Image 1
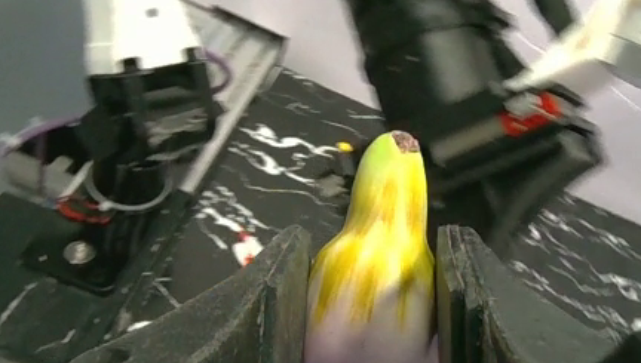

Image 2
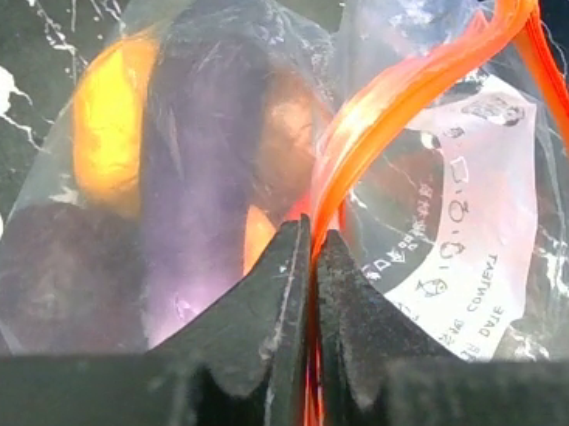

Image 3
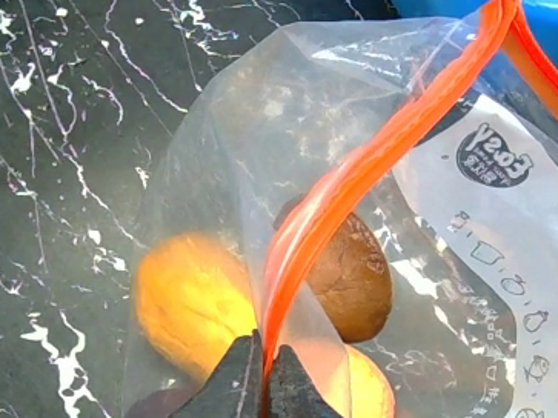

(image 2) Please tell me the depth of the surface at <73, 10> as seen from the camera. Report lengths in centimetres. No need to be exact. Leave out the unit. 36
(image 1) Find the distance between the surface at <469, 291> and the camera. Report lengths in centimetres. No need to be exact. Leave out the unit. 10
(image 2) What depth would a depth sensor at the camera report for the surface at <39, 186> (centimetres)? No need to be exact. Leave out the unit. 33
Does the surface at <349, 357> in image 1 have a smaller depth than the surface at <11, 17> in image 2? yes
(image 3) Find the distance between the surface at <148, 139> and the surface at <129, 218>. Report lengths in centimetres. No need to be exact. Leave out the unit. 5
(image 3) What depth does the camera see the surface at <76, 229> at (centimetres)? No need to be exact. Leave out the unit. 37
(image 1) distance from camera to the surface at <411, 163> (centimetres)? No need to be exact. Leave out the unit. 14
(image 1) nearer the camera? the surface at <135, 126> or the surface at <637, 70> surface at <637, 70>
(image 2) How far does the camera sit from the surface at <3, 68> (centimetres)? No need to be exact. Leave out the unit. 35
